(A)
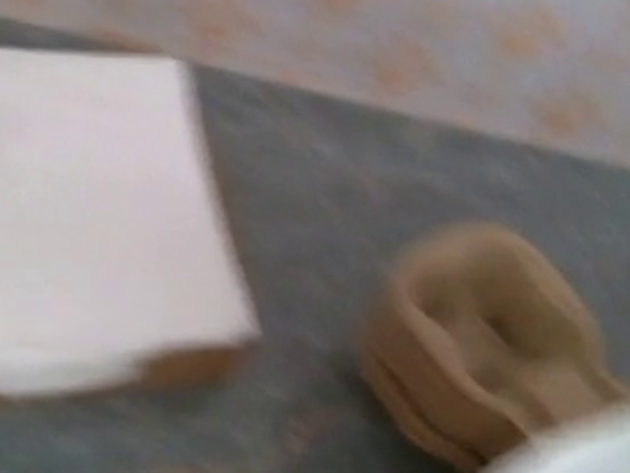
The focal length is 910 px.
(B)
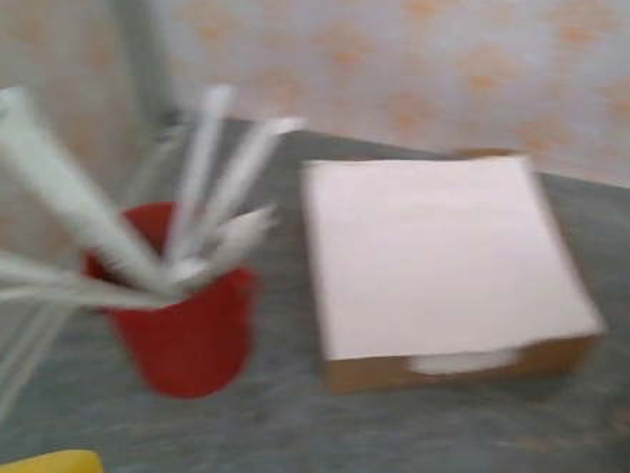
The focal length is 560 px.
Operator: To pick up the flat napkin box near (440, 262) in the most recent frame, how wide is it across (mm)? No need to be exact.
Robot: 210
